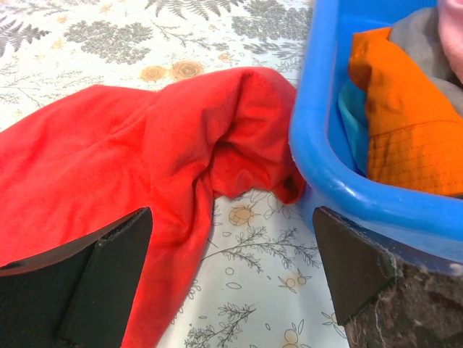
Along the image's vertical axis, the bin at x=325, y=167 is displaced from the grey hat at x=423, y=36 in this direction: down.
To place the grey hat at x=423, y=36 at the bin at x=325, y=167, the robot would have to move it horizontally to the left in the image.
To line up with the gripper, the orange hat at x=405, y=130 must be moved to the left in this image.
